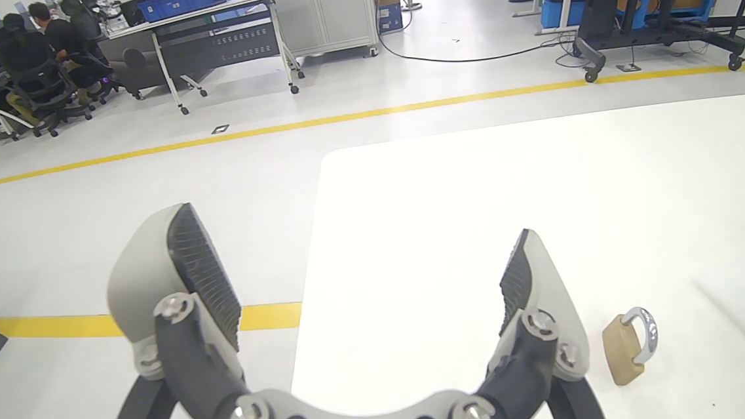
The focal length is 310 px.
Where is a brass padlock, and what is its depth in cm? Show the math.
Pixel: (627, 347)
Opposite edges: (622, 314), (641, 373)
Apparent span = √((641 − 622)² + (373 − 314)²) = 62 px
Physical span ≈ 4.5 cm
Depth = focal length × physical span ÷ apparent span = 310 × 4.5 ÷ 62 = 22.5 cm
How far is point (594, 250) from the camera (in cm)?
32.2
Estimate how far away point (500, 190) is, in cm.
40.5
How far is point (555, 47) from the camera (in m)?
2.436
